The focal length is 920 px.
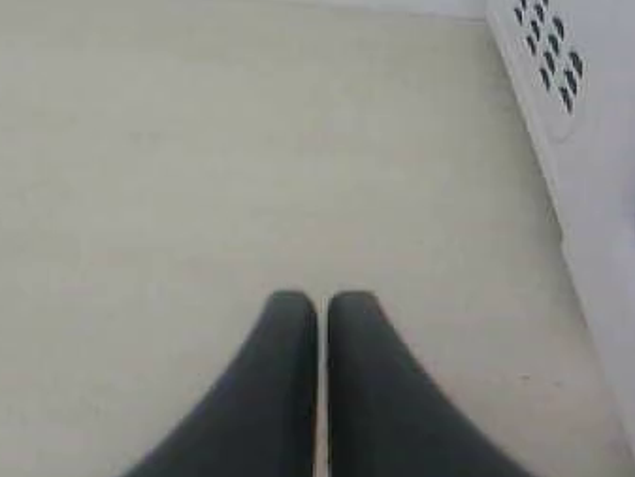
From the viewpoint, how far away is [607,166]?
0.39 m

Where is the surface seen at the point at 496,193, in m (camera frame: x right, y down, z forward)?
(0.097, -0.024, 0.500)

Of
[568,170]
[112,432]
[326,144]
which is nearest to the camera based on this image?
[112,432]

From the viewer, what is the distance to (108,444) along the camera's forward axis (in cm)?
34.8

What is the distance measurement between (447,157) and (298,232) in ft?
0.38

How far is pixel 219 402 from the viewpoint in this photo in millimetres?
88

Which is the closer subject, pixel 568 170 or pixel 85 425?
pixel 85 425

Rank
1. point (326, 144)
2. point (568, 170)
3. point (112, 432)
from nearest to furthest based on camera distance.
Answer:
point (112, 432), point (568, 170), point (326, 144)

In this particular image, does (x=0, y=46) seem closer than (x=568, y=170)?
No

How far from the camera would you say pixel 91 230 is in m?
0.45

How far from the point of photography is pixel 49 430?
35.1cm

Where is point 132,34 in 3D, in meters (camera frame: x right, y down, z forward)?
(-0.124, -0.137, 0.617)

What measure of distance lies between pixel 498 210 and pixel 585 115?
3.20 inches

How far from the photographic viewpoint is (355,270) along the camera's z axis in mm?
437

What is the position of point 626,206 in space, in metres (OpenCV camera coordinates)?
(0.129, -0.014, 0.388)

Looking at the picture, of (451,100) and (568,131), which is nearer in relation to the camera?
(568,131)

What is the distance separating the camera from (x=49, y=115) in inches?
20.69

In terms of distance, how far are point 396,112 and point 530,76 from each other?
8.4 cm

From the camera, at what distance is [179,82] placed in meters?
0.57

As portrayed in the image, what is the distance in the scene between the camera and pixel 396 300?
1.386 feet

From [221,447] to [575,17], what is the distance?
411 mm

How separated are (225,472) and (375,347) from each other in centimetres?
2.8

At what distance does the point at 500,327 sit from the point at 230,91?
0.24 metres
